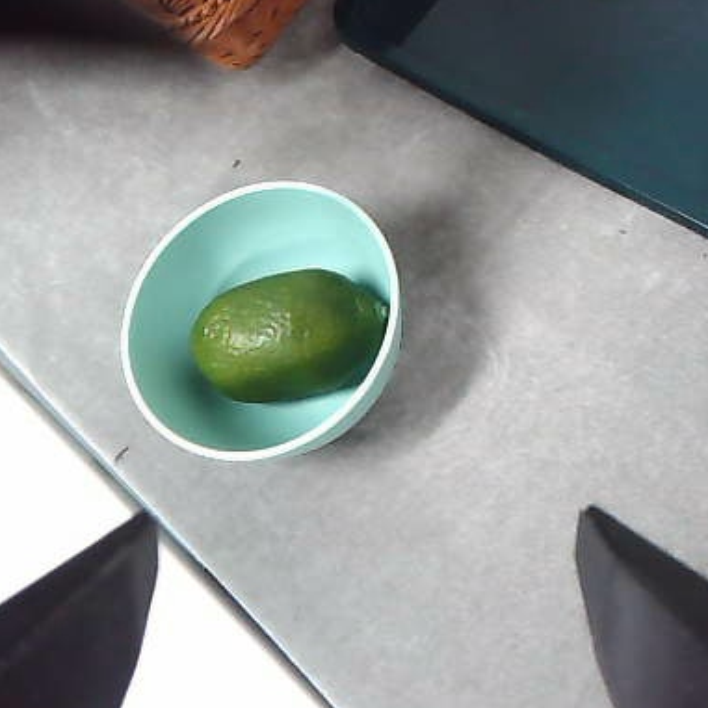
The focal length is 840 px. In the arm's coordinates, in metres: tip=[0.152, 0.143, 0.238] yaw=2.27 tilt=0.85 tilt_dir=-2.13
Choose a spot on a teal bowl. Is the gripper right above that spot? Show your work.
Teal bowl: at (259, 231)
Going straight down, the gripper lands at: (556, 650)
Offset right in the picture: about -0.112 m
Offset up in the picture: about 0.174 m
Picture right, in the arm's axes = (cos(yaw), sin(yaw)) = (cos(2.27), sin(2.27)) = (-0.644, 0.765)
Picture up, in the arm's axes = (-sin(yaw), cos(yaw)) = (-0.765, -0.644)
Move = offset right * picture right + offset up * picture up = -0.112 * (-0.644, 0.765) + 0.174 * (-0.765, -0.644) = (-0.061, -0.198) m
Target = tip + move = (0.152, 0.143) + (-0.061, -0.198) = (0.091, -0.055) m
Distance to move = sqrt((-0.061)^2 + (-0.198)^2) = 0.207 m
Lined up (within 0.02 m)? 0.207 >= 0.02, so no
